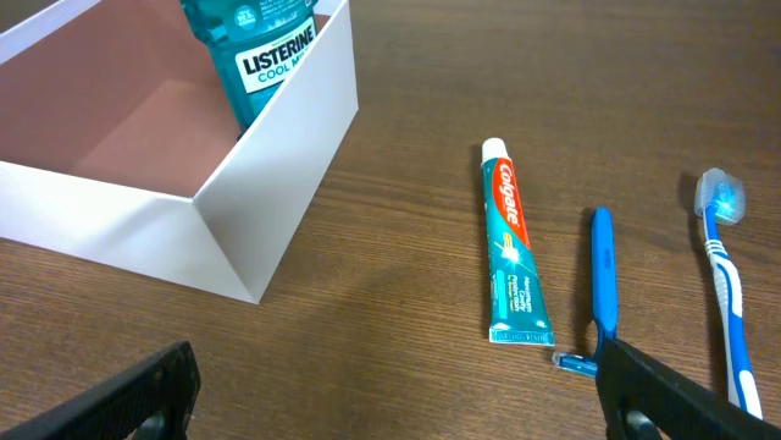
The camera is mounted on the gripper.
> What would it take, sideways and vertically, for the arm to point at the blue razor at column 579, row 364?
[1] left 95 millimetres, then up 76 millimetres
[2] left 95 millimetres, then down 76 millimetres
[3] right 95 millimetres, then down 76 millimetres
[4] right 95 millimetres, then up 76 millimetres
[3] right 95 millimetres, then down 76 millimetres
> What would it take, sideways and vertically, for the arm to point at the blue-and-white handle at column 745, row 396?
[1] left 167 millimetres, then down 81 millimetres
[2] left 167 millimetres, then up 81 millimetres
[3] right 167 millimetres, then up 81 millimetres
[4] right 167 millimetres, then down 81 millimetres
[4] right 167 millimetres, then down 81 millimetres
> Which is nearer to the fingertips of the gripper, the toothbrush at column 720, row 201 or the toothpaste tube at column 519, row 313?
[1] the toothpaste tube
[2] the toothbrush
[1] the toothpaste tube
> how much further forward from the gripper tips to the blue-and-white handle at column 745, row 396
[1] 62 millimetres
[2] 30 millimetres
[1] 62 millimetres
> Along the gripper's axis, how far is the blue razor at column 579, row 364 ahead of the jaws?
[1] 77 millimetres
[2] 142 millimetres
[3] 264 millimetres
[1] 77 millimetres
